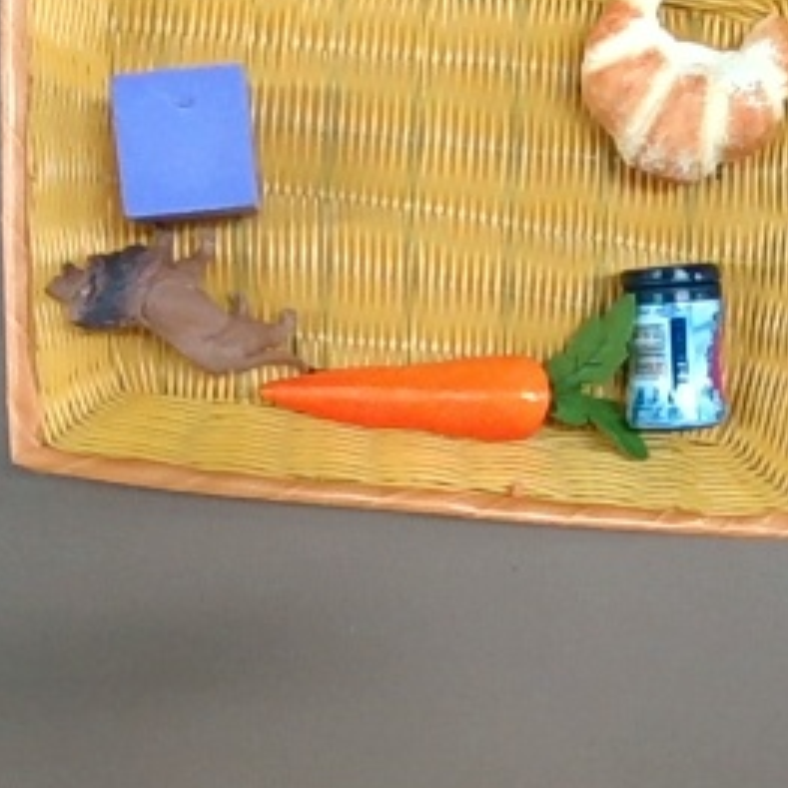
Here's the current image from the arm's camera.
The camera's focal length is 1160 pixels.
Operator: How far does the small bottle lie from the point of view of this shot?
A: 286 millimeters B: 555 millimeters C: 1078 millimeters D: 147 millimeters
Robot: B
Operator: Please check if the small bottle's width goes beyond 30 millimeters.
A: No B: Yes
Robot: B
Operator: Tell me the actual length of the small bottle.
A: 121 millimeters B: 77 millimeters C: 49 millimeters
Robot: B
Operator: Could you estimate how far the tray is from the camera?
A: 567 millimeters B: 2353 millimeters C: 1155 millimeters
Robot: A
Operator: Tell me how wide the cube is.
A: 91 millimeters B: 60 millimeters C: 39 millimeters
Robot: B
